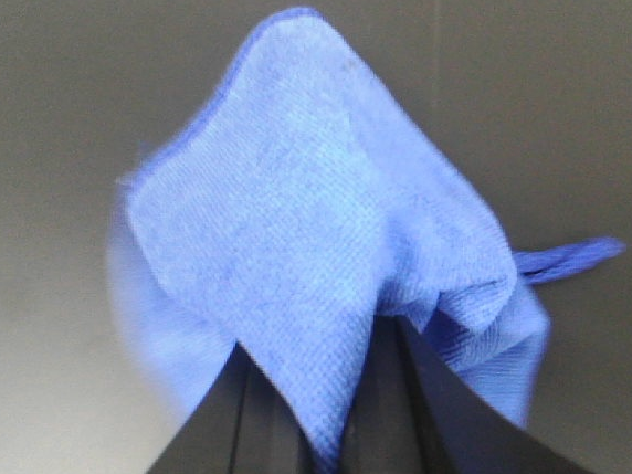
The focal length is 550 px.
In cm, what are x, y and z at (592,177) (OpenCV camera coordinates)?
(10.4, -2.2, 20.5)

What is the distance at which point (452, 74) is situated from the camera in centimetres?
21.8

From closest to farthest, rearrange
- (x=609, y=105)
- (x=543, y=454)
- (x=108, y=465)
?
(x=543, y=454), (x=108, y=465), (x=609, y=105)

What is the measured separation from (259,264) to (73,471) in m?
0.120

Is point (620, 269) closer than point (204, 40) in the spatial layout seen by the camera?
Yes

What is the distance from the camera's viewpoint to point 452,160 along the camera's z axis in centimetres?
21.4

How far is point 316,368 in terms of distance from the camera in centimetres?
8.7

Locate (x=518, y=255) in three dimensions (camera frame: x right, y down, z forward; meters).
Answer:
(0.073, 0.007, 0.197)

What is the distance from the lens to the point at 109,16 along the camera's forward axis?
234 mm

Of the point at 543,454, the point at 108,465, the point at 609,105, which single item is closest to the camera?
the point at 543,454

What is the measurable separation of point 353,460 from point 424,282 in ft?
0.179

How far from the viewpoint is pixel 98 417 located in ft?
0.624

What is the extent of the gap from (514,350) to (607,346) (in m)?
0.030

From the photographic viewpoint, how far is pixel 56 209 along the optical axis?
0.215 m

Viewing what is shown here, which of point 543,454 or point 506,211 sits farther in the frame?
point 506,211

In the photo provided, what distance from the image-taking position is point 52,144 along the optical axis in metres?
0.233

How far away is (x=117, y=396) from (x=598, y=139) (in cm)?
19.9

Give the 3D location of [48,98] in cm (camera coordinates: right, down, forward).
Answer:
(-11.4, -5.9, 23.5)

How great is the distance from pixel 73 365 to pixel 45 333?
1.6cm

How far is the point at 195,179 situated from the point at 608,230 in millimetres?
149

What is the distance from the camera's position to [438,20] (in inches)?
9.13

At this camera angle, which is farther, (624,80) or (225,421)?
(624,80)

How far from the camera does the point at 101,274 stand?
0.669ft
